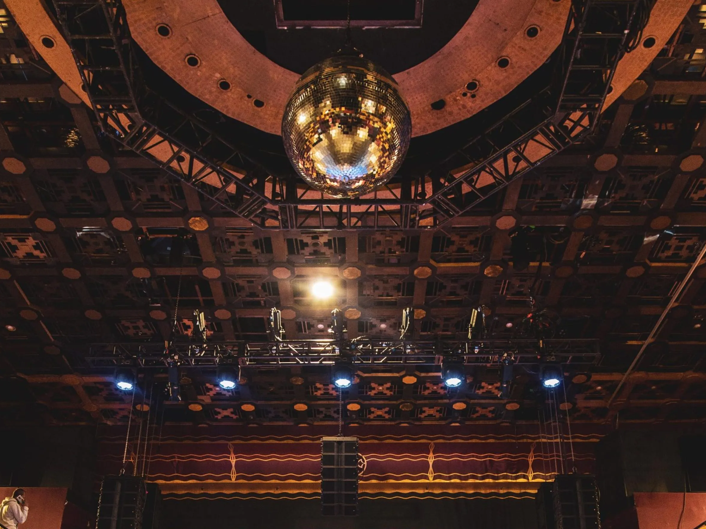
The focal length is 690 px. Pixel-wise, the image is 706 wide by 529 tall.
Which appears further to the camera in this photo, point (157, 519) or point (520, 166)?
point (157, 519)

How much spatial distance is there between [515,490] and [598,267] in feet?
14.3

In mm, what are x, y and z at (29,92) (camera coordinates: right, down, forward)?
(-3144, -1670, 6724)

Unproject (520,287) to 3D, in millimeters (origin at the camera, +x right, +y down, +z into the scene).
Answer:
(2179, 300, 9036)

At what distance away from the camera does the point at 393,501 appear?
1113 centimetres

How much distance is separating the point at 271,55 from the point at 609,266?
498 cm

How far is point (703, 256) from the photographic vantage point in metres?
8.43

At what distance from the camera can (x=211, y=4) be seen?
5.87 metres

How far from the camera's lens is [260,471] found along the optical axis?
11.2 metres

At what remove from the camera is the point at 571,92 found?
5765 mm

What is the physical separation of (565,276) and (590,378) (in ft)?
7.88

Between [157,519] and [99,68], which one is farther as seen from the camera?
[157,519]

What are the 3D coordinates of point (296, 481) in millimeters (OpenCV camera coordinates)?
(-906, 3502, 11167)

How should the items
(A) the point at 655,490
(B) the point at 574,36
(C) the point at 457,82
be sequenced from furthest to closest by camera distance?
(A) the point at 655,490, (C) the point at 457,82, (B) the point at 574,36

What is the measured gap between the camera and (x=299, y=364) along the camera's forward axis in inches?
359

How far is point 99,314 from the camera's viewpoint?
9.36 m

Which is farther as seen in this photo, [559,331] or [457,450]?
[457,450]

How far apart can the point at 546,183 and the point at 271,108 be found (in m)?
3.14

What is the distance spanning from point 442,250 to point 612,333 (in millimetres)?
2940

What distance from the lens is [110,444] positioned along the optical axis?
1136 centimetres

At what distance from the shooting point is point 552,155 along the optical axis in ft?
20.8

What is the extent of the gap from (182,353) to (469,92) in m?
5.00

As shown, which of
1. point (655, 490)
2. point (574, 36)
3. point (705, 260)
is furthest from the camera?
point (655, 490)
